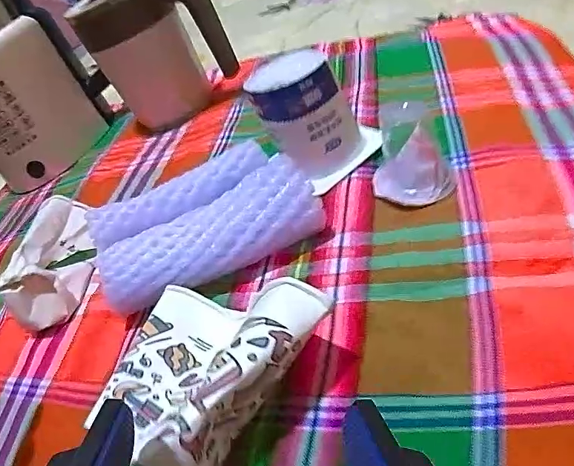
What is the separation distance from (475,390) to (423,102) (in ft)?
0.649

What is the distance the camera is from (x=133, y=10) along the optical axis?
1.036ft

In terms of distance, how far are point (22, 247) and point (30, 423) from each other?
0.344ft

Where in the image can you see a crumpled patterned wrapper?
(209,370)

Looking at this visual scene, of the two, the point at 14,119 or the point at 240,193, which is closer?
the point at 240,193

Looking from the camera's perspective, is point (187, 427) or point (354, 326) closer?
point (187, 427)

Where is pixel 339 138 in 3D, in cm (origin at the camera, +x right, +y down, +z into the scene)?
(2.9, -5.2, 24.6)

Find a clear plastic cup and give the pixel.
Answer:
(413, 155)

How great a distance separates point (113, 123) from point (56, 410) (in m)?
0.345

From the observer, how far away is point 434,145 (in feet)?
0.700

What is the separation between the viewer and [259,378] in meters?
0.137

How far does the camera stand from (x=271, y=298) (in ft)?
0.506

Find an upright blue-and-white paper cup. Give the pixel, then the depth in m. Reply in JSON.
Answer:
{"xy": [309, 110], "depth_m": 0.231}

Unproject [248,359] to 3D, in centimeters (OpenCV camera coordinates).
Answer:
(-1.2, 3.8, 13.5)

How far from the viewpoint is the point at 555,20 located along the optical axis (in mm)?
493

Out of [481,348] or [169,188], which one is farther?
[169,188]

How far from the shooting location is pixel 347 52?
0.375m

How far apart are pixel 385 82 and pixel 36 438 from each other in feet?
1.033

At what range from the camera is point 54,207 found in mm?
276

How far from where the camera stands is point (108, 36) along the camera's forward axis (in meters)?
0.325
